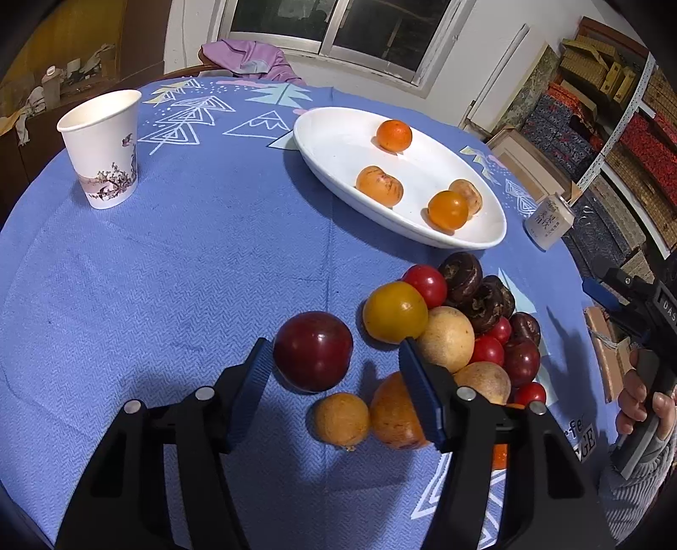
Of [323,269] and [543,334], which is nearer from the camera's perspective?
[323,269]

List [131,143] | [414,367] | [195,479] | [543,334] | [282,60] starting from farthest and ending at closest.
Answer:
1. [282,60]
2. [543,334]
3. [131,143]
4. [414,367]
5. [195,479]

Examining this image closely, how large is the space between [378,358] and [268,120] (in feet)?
1.012

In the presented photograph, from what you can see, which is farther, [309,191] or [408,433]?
[309,191]

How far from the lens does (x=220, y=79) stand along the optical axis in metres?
0.357

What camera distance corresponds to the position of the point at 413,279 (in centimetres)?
16.4

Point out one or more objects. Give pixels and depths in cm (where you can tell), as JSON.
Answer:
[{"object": "dark red plum", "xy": [313, 350], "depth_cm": 10.7}, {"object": "yellow-orange tomato", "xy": [394, 312], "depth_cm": 13.7}, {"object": "drink can", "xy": [548, 222], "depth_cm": 30.5}, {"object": "white oval plate", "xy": [338, 131], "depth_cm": 28.8}, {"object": "paper cup", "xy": [103, 148]}]

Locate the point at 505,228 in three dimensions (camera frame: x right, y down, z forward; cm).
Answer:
(18.2, -5.4, 23.1)

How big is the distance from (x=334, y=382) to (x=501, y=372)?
0.317 feet

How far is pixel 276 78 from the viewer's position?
0.723m

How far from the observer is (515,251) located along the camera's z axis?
0.969ft

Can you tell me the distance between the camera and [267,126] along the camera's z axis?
277mm

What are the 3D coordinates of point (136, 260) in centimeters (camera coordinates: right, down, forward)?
(-13.1, -1.2, 13.6)

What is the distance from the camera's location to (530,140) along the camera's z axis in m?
1.069

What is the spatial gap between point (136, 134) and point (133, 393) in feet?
0.605

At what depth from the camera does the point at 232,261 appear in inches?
6.27

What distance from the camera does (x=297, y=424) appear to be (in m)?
0.117

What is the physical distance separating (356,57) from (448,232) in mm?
1360
